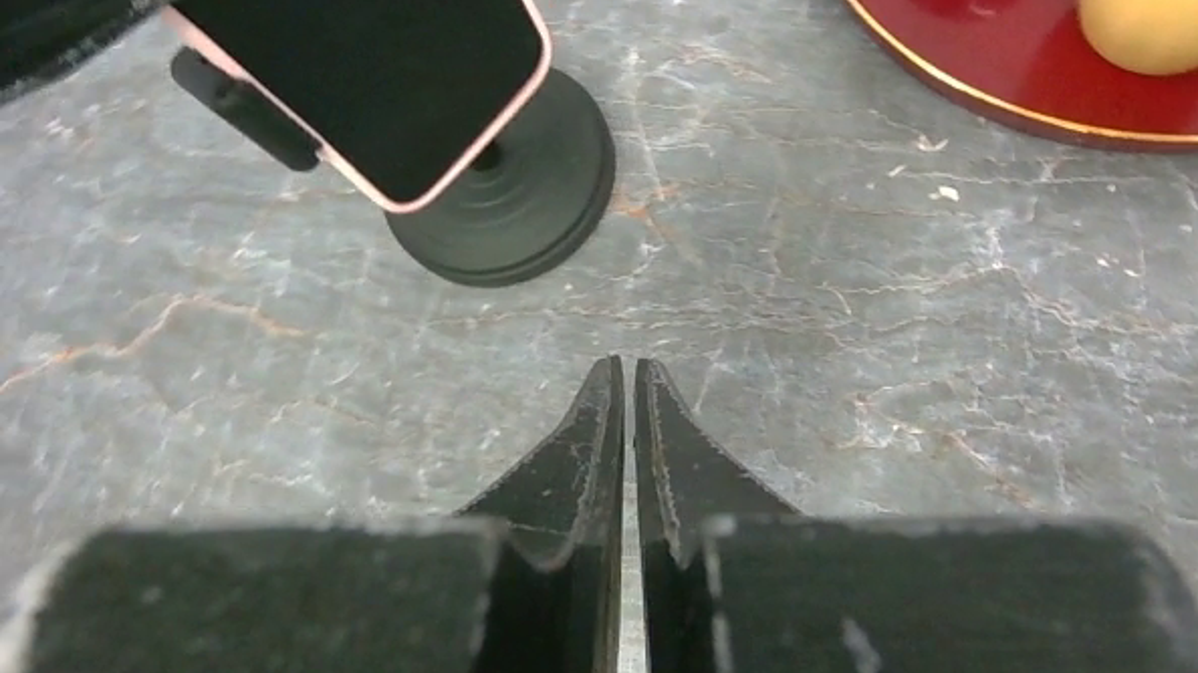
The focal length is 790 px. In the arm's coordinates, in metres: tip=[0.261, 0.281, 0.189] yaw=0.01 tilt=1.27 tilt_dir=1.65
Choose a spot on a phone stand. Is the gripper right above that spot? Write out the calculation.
Phone stand: pixel (521, 210)
Spot straight below the gripper: (732, 490)
Error right in the picture: about -0.084 m
Error up in the picture: about 0.120 m
Picture right, in the arm's axes = (cos(yaw), sin(yaw)) = (cos(0.01), sin(0.01)) = (1.000, 0.010)
Picture up, in the arm's axes = (-sin(yaw), cos(yaw)) = (-0.010, 1.000)
Move = error right * picture right + error up * picture up = -0.084 * (1.000, 0.010) + 0.120 * (-0.010, 1.000) = (-0.085, 0.119) m
Target = tip + move = (0.261, 0.281) + (-0.085, 0.119) = (0.176, 0.400) m
Length of the move = sqrt((-0.085)^2 + 0.119^2) = 0.146 m
Lined up (within 0.02 m)? 0.146 >= 0.02, so no
